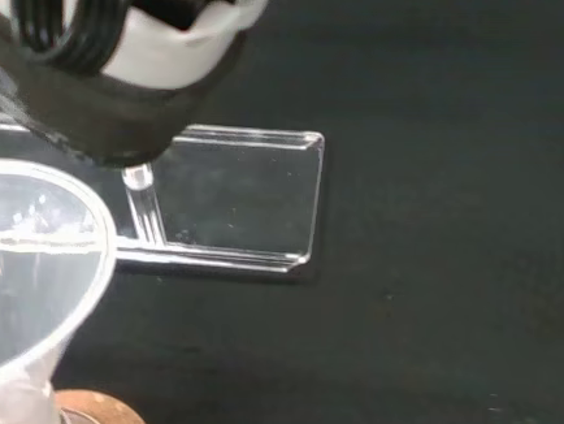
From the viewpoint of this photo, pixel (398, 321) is 38.2 cm away.
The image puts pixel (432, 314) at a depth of 38.4 cm.
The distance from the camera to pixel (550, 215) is 42.4 cm.
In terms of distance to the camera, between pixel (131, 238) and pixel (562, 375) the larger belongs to pixel (131, 238).
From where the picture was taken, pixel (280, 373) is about 36.4 cm away.
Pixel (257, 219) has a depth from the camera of 42.6 cm.
